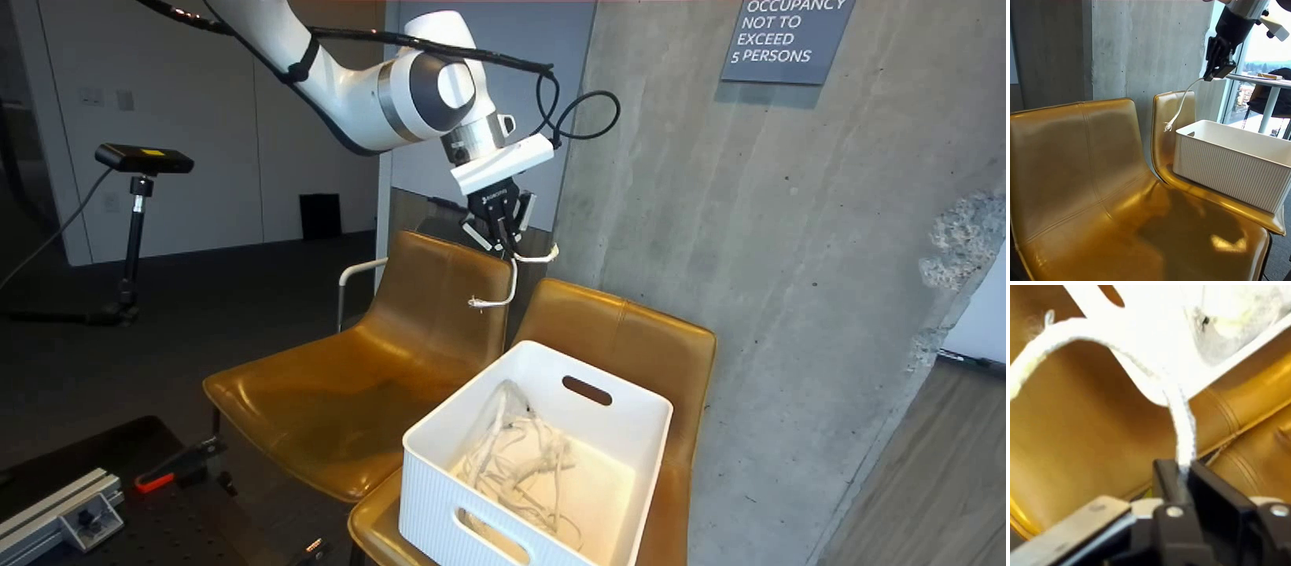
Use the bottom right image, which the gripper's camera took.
- Let me check the distance from pixel (1154, 424) to pixel (1064, 487). Answer in cm. Roughly is fine.
- 12 cm
- Distance, pixel (1256, 344) to pixel (1049, 437) in cm? Roughly is fine.
- 16 cm
- depth of pixel (1154, 424)
Answer in cm. Roughly is fine.
- 44 cm
